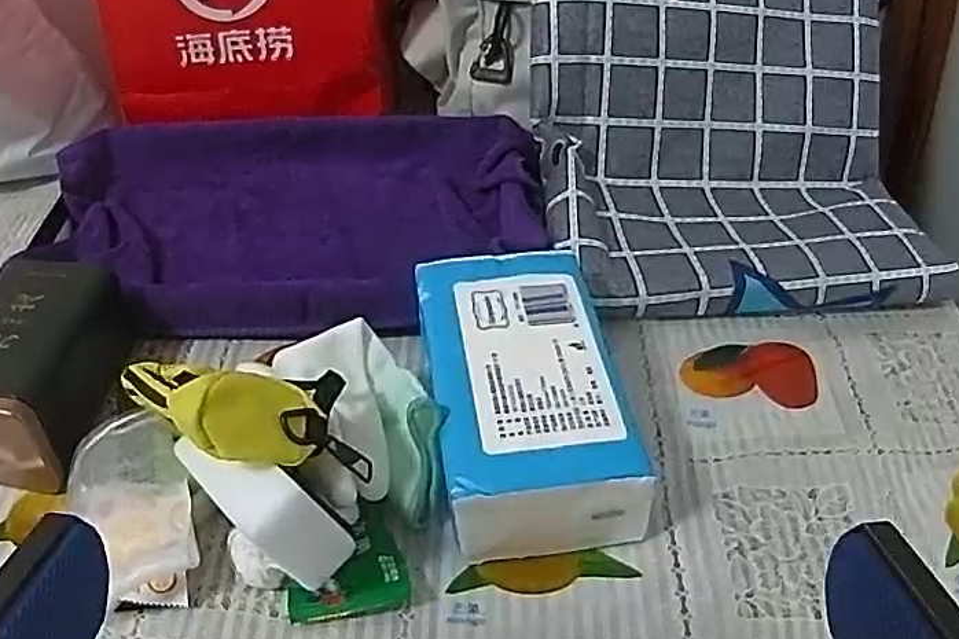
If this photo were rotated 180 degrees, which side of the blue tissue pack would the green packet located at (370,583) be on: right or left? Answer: Right
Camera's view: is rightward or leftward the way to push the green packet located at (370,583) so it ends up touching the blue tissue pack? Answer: Rightward
